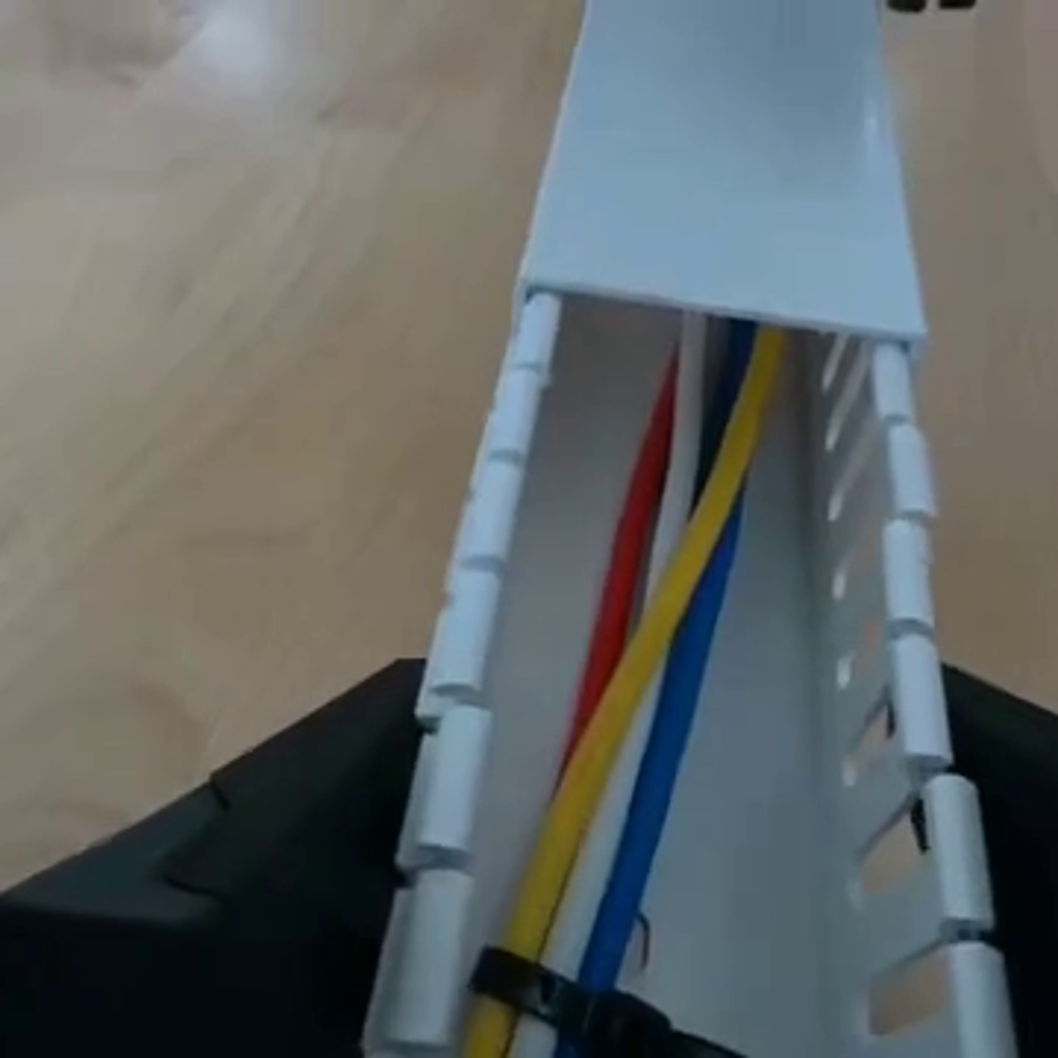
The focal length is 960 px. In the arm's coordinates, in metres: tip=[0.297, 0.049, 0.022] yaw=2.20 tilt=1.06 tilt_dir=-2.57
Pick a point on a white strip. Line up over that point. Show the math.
White strip: pixel (565, 956)
Going straight down, the gripper lands at: (657, 759)
Offset right in the image ≈ -0.011 m
Offset up in the image ≈ -0.023 m
Image right, in the arm's axes = (cos(yaw), sin(yaw)) = (cos(2.20), sin(2.20)) = (-0.589, 0.808)
Image up, in the arm's axes = (-sin(yaw), cos(yaw)) = (-0.808, -0.589)
Move = offset right × image right + offset up × image up = -0.011 × (-0.589, 0.808) + (-0.023) × (-0.808, -0.589) = (0.025, 0.005) m
Goal = tip + move = (0.297, 0.049) + (0.025, 0.005) = (0.322, 0.054) m
Distance to move = √(0.025² + 0.005²) = 0.025 m
Already lined up (within 0.02 m)? 0.025 ≥ 0.02, so no
